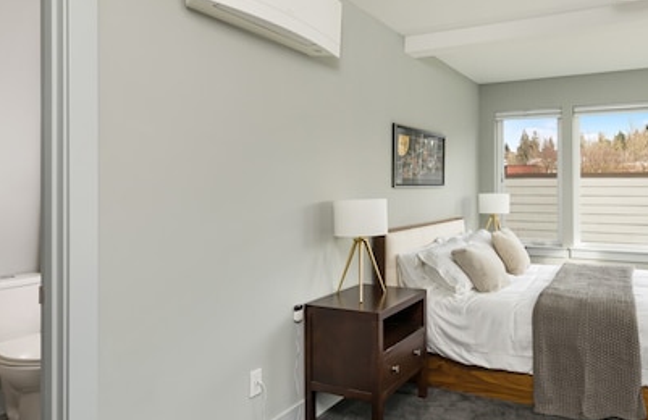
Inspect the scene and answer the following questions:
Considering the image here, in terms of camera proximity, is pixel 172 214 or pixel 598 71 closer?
pixel 172 214

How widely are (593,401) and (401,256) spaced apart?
58.6 inches

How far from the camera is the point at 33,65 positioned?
339cm

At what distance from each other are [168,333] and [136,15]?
1.23 m

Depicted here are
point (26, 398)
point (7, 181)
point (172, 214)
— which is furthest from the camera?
point (7, 181)

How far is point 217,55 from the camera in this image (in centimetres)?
232

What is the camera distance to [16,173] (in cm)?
337

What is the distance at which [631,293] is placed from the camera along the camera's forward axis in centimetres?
297

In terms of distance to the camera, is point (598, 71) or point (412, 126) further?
point (598, 71)

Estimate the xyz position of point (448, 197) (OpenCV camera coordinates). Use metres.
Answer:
(1.23, -0.12, 4.78)

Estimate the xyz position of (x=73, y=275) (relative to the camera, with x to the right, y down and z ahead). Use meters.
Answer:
(-0.80, 0.22, 1.78)

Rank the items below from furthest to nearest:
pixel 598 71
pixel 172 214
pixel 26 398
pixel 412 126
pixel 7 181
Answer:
1. pixel 598 71
2. pixel 412 126
3. pixel 7 181
4. pixel 26 398
5. pixel 172 214

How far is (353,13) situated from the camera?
3273 mm

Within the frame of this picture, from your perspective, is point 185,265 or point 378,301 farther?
point 378,301

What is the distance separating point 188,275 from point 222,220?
0.30 m

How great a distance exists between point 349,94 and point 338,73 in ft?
0.57

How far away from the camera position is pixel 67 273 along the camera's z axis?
5.82ft

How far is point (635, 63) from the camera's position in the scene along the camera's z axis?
4.46 m

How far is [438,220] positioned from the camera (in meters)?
4.56

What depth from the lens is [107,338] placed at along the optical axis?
1.91 m

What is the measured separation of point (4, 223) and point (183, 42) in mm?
1901

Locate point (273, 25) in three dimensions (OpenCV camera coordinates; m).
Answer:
(-0.22, -0.85, 2.36)

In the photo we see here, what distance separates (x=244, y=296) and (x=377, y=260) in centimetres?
120
